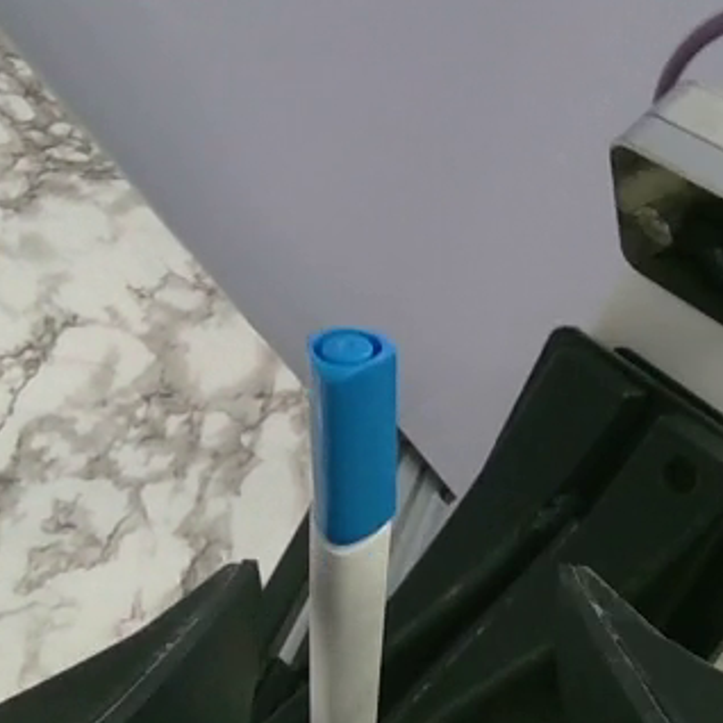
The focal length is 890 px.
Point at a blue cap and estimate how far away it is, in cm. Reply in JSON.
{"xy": [353, 364], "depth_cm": 11.5}
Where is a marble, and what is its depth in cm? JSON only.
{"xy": [3, 426], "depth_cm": 48.1}
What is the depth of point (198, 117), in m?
0.693
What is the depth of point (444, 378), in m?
0.778
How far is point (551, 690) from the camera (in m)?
0.188
